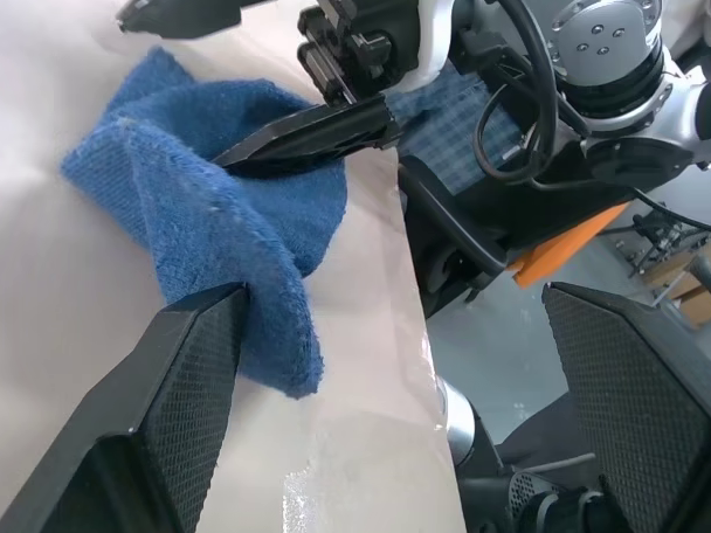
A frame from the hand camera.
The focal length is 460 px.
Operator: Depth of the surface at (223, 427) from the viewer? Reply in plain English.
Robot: That's 3.5 inches.
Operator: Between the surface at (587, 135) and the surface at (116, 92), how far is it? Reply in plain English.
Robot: Looks like 10.2 inches.
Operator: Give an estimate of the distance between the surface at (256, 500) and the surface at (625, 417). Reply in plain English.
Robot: The distance is about 3.7 inches.
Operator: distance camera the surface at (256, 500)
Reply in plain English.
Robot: Its depth is about 4.9 inches.
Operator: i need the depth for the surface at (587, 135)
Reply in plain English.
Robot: Maybe 11.2 inches.
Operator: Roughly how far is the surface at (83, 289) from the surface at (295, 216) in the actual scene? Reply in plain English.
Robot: About 2.7 inches apart.
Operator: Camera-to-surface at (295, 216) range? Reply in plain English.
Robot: Roughly 6.3 inches.
